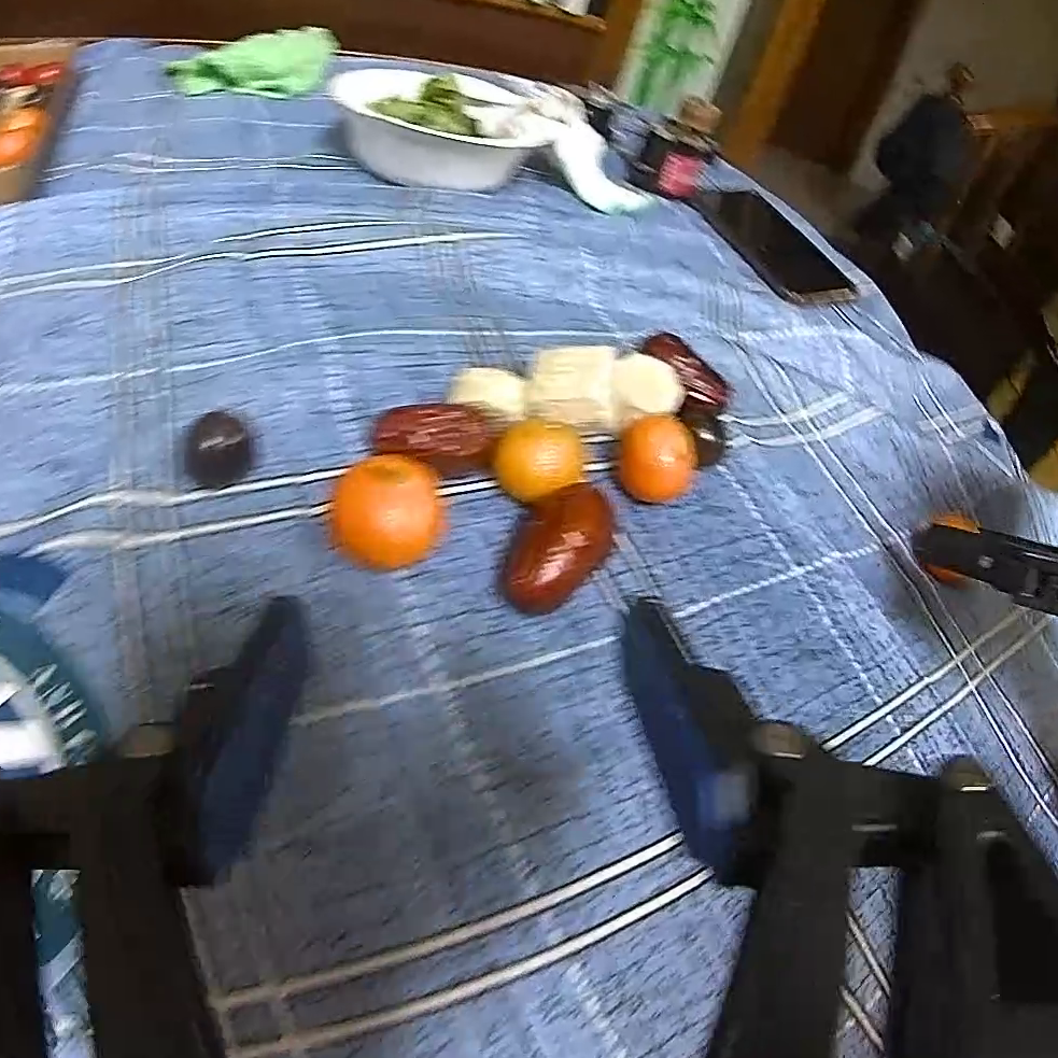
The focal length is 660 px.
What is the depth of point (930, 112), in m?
2.05
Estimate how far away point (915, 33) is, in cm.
336.3
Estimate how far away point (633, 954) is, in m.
0.13
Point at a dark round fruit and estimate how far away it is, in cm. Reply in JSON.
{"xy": [217, 442], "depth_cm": 20.5}
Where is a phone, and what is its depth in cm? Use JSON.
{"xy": [779, 253], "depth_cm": 46.6}
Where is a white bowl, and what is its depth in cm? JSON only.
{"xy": [414, 156], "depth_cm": 38.2}
